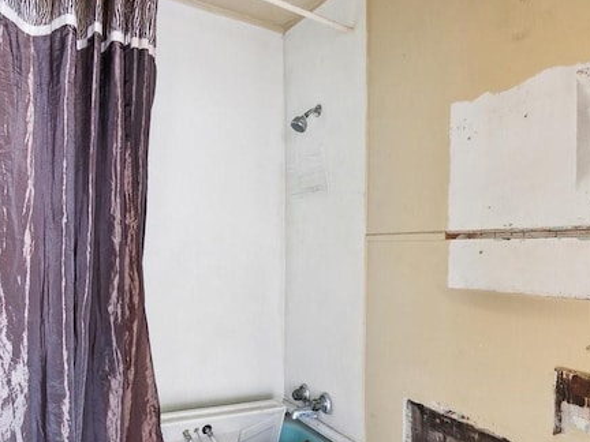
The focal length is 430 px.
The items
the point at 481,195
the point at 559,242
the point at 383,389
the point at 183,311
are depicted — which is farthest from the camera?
the point at 183,311

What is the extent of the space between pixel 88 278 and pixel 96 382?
31cm

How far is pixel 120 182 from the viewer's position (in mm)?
1339

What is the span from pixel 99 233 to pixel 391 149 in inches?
39.7

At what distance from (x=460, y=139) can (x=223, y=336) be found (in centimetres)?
140

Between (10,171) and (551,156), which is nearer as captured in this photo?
(551,156)

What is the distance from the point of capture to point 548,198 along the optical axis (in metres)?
1.03

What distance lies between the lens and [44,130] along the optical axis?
1258 mm

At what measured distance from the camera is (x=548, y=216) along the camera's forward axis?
1.02 metres

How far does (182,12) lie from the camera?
2046 mm

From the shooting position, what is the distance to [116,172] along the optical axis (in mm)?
1331

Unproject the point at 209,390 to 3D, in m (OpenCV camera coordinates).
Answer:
(-0.40, 0.81, 2.00)

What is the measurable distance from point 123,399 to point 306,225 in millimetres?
1074

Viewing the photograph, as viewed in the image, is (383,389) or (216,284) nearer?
(383,389)

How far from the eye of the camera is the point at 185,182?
2.03m

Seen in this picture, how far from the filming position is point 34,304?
120cm

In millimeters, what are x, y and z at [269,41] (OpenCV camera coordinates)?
(-125, -914, 2250)

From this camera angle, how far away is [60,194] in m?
1.23

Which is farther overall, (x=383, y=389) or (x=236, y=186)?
(x=236, y=186)

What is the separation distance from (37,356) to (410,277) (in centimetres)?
114

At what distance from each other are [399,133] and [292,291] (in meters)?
0.97

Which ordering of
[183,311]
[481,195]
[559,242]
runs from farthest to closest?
1. [183,311]
2. [481,195]
3. [559,242]

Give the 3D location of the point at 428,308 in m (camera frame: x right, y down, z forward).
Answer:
(0.43, 0.28, 1.34)
